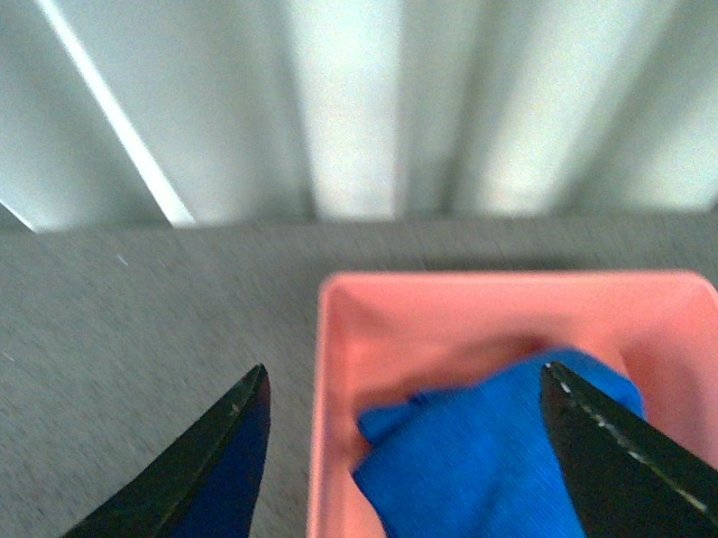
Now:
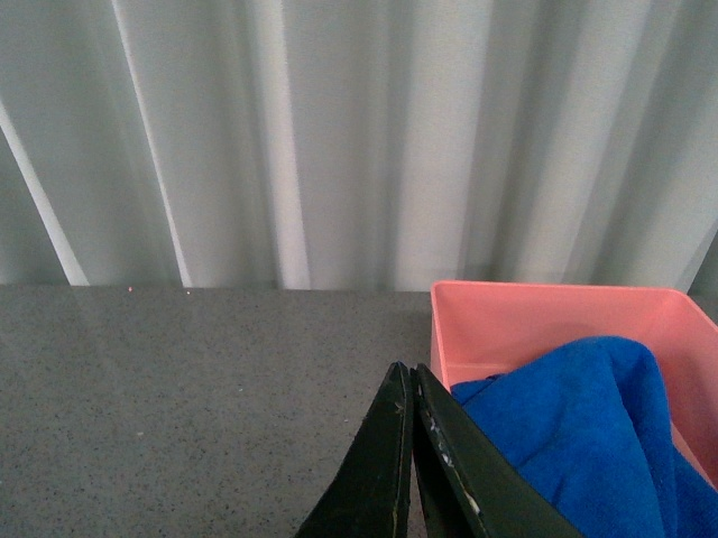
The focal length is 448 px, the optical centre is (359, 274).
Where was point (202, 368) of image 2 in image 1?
[44, 373]
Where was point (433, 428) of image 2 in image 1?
on the gripper
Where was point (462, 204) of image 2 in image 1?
[394, 113]
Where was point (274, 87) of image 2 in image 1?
out of view
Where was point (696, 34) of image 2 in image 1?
out of view
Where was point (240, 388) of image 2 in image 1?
[92, 406]
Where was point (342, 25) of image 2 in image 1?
out of view
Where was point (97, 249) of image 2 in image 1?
out of view
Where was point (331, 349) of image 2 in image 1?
[217, 331]
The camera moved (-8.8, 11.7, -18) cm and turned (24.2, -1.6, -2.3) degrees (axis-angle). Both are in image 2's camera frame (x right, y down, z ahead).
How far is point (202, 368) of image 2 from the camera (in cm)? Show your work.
Match in image 1: (44, 373)
Lens distortion: small
With the camera's turn undone = (44, 373) rotated by (-24.2, 1.6, 2.3) degrees = (-8, 585)
Shift in y = 585 − 368 = 217 px
Pixels from centre = 585 − 274 = 311 px
Depth = (focal length × move down − pixels from centre × move ahead) ÷ shift = (448 × 11.7 − 311 × (-18)) ÷ 217 = (5241.6 − (-5598)) ÷ 217 = 10839.6 ÷ 217 = 50.0 cm
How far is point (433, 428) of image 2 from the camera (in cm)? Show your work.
Match in image 1: it moves with the camera, so can't triangulate
Estimated depth ≈ 7.7 cm
